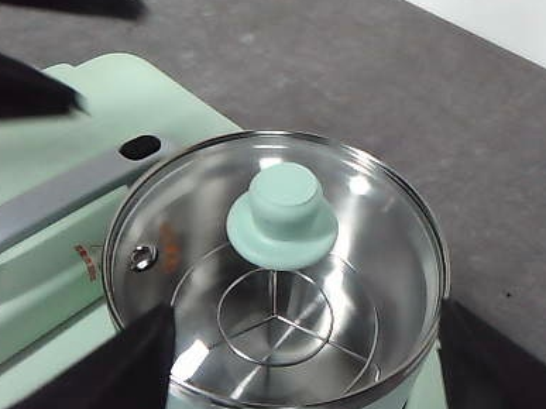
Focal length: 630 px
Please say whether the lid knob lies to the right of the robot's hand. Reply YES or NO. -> NO
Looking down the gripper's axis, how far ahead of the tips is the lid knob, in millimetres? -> That'd be 131 millimeters.
